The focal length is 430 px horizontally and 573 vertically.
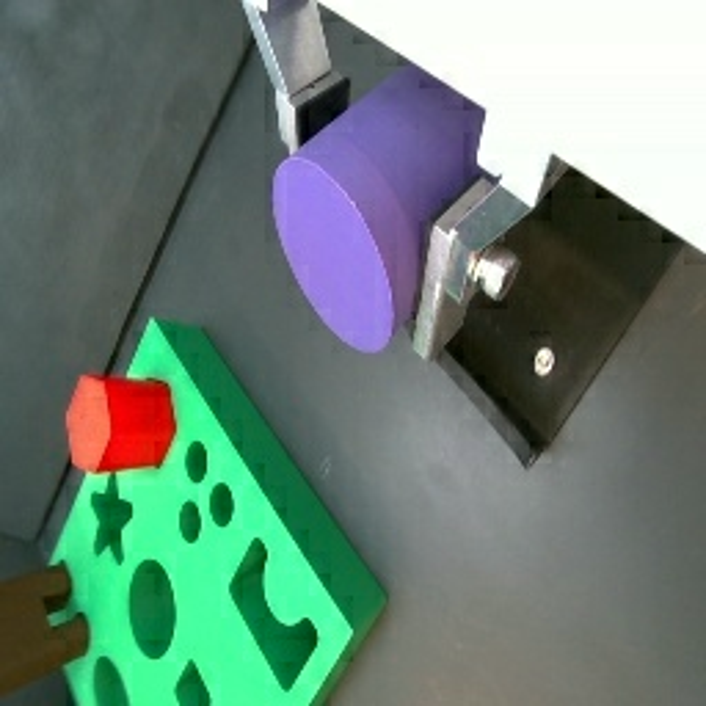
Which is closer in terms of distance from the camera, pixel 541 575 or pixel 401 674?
pixel 541 575

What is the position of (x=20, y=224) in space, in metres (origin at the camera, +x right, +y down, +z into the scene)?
(-0.283, -0.086, 0.373)

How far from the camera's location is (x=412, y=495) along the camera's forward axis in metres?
0.275

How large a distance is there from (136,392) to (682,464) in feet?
1.047

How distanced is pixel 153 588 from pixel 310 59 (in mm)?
328

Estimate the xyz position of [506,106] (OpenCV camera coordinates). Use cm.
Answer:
(2.7, -3.2, 7.3)

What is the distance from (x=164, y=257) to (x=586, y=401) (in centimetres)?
35.8

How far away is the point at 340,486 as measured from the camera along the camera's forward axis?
30.1 cm

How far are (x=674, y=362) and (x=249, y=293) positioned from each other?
28.1 cm

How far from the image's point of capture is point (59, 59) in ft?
1.115

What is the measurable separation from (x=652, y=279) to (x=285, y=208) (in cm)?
18.0

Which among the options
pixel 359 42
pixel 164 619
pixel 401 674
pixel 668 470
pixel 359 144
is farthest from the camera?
pixel 164 619

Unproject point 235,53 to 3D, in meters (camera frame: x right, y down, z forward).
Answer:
(-0.092, -0.191, 0.360)

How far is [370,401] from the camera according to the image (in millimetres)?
293

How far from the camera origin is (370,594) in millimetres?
268

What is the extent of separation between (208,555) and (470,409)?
0.186 meters

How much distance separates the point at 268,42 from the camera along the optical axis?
0.130 meters

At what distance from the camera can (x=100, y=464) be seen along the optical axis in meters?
0.274

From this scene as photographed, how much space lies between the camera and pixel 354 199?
117 millimetres

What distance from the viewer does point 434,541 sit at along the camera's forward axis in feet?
0.874

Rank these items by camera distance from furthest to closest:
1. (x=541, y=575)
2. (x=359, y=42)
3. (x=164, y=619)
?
(x=164, y=619), (x=359, y=42), (x=541, y=575)

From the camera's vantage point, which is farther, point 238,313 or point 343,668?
point 238,313

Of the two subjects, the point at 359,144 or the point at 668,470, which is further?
the point at 668,470
